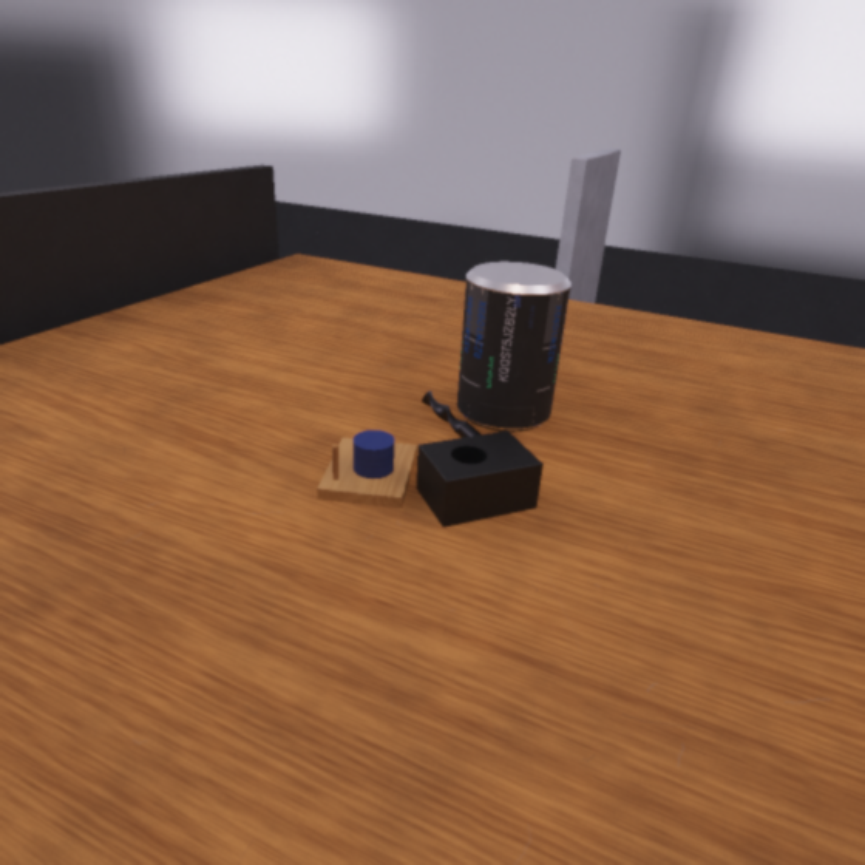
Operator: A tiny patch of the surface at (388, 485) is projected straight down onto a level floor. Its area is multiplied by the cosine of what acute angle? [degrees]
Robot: 1
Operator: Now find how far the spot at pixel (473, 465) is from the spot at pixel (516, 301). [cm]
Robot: 12
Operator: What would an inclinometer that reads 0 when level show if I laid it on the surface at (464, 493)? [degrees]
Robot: 90
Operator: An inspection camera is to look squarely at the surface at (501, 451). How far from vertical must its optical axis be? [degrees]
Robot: 0
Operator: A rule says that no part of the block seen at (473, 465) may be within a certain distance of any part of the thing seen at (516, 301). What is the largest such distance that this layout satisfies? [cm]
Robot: 5
